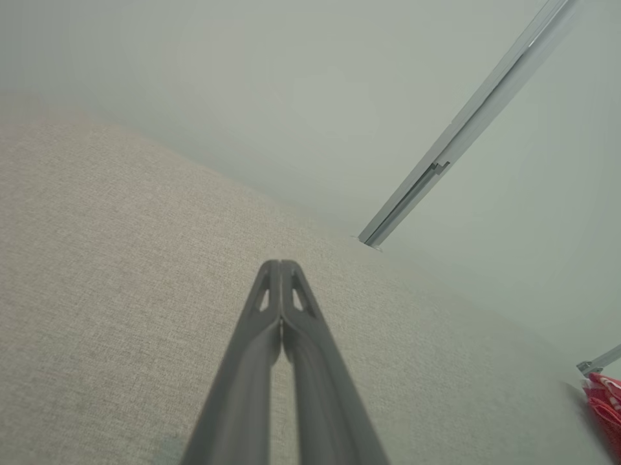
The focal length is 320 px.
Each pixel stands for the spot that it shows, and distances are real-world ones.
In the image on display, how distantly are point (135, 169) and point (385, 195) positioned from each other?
1.912ft

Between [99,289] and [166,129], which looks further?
[166,129]

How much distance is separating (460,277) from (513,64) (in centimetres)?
53.9

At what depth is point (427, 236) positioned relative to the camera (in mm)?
850

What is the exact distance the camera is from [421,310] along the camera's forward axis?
40.8 centimetres

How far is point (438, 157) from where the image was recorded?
745 millimetres

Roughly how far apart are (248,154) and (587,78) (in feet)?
2.357

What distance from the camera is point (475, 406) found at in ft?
1.038

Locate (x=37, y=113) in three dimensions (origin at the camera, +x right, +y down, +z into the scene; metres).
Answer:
(-0.304, -0.135, 0.323)

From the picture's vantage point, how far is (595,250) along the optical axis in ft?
2.873

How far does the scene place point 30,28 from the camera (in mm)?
530

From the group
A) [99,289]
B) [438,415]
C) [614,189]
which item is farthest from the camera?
[614,189]

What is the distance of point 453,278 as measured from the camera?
91.9 cm

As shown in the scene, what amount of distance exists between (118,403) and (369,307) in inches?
10.08

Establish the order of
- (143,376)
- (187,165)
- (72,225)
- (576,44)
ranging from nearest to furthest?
(143,376) < (72,225) < (187,165) < (576,44)

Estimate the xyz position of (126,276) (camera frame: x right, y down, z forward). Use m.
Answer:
(-0.133, 0.031, 0.215)

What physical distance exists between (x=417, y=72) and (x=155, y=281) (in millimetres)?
639

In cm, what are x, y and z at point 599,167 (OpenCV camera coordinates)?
(67.7, -15.2, 75.9)

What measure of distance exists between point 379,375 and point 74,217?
0.935ft

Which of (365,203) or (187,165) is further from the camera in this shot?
(365,203)

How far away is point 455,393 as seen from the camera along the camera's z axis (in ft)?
1.032

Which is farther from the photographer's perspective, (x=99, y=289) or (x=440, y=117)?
(x=440, y=117)

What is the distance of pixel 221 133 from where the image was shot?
666 millimetres
